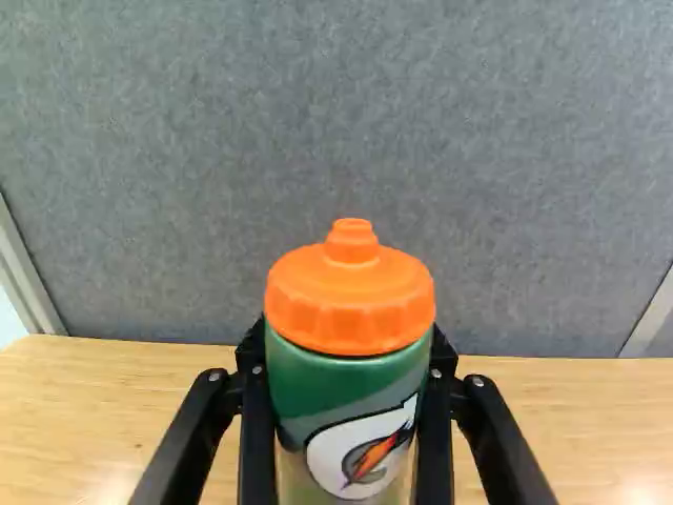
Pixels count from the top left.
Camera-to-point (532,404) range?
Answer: Around 26.4 cm
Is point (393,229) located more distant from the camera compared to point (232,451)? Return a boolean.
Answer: True
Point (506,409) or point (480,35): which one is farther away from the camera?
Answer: Point (480,35)
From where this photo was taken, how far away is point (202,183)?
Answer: Around 27.0 cm
